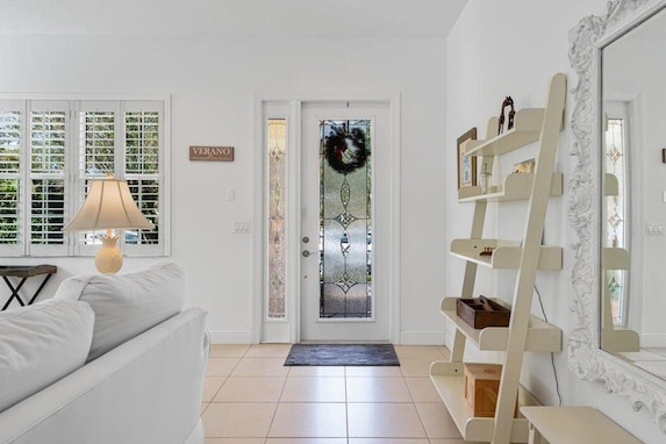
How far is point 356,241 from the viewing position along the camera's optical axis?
3871 millimetres

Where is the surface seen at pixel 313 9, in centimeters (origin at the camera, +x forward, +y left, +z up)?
(334, 15, 169)

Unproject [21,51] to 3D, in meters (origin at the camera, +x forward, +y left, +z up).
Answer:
(3.88, 2.83, 1.55)

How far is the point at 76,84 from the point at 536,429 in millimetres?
4380

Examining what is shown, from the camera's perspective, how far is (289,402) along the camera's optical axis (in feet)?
8.61

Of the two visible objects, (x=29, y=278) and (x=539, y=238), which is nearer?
(x=539, y=238)

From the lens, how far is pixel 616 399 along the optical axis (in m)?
1.43

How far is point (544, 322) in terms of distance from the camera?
1.91 m

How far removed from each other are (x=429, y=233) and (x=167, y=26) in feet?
9.60

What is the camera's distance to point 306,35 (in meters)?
3.78

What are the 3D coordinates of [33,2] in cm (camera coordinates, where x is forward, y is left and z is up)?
(332, 233, 171)

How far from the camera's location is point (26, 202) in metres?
3.87

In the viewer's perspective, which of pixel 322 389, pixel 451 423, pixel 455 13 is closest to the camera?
pixel 451 423

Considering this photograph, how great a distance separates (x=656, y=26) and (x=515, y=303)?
1094 millimetres

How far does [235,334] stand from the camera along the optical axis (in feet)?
12.6

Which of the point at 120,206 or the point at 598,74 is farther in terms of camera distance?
the point at 120,206

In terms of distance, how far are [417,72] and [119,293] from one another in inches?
129

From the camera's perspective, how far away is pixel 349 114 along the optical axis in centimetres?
385

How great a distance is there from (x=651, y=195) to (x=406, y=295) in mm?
2667

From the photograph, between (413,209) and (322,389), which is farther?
(413,209)

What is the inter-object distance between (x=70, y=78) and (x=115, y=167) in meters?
0.92

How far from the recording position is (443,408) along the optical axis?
252 centimetres

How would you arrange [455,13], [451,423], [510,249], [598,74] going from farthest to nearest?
[455,13], [451,423], [510,249], [598,74]
